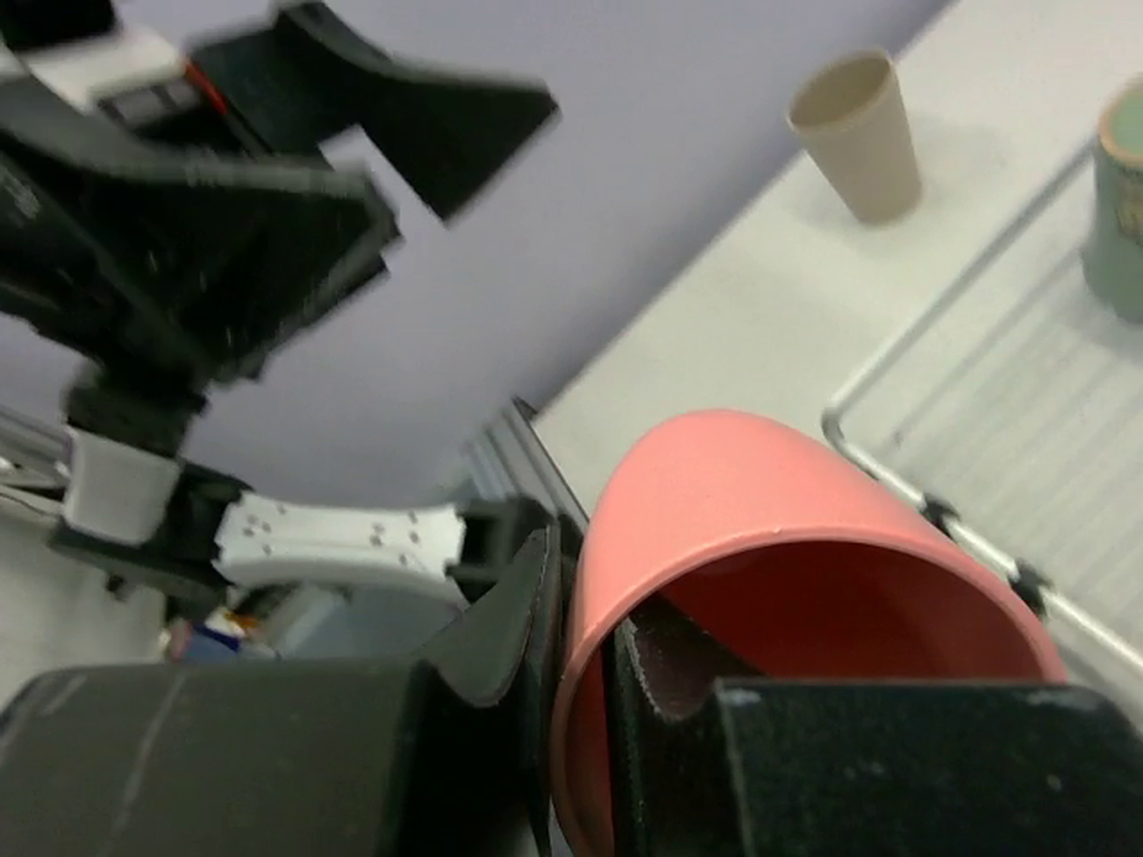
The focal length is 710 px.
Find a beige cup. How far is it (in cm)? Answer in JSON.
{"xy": [863, 143], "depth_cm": 54.9}
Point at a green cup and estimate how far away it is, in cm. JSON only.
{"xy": [1113, 250], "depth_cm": 39.9}
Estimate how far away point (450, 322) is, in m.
0.745
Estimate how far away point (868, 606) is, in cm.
14.5
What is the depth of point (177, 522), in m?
0.451
